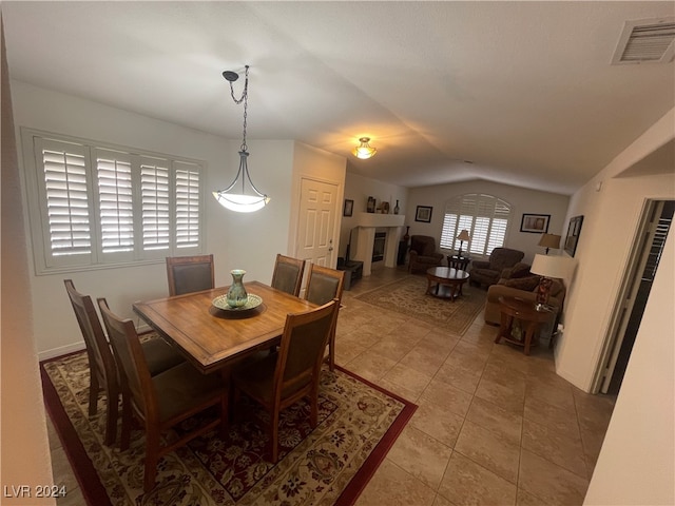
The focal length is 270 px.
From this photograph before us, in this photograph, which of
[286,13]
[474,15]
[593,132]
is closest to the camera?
[474,15]

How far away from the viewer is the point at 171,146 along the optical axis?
301 cm

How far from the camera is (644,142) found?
6.02 ft

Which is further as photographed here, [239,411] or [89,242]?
[89,242]

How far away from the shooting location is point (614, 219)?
2492mm

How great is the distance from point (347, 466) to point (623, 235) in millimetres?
3035

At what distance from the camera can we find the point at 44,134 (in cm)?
222

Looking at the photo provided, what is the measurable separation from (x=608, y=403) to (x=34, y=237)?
527cm

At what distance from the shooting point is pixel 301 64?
5.92 feet

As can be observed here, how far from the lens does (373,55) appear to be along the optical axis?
1.56 metres

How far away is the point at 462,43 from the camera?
1.31 m

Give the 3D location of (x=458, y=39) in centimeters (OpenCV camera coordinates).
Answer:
(58, -102, 128)

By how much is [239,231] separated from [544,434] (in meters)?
3.87

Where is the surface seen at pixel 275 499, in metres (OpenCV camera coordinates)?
(-0.34, 1.34, 1.46)

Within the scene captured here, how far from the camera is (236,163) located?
366 centimetres

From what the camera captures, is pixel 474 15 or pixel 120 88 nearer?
pixel 474 15

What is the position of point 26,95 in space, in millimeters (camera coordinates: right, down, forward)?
(-2435, -1236, 2105)

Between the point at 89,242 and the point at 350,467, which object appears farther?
the point at 89,242

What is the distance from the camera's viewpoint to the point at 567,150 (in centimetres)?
258

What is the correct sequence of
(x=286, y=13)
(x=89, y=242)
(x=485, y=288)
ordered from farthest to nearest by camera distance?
(x=485, y=288)
(x=89, y=242)
(x=286, y=13)

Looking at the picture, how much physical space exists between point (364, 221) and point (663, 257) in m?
5.38

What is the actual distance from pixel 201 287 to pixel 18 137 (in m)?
1.81

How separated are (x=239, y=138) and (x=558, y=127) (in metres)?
3.35
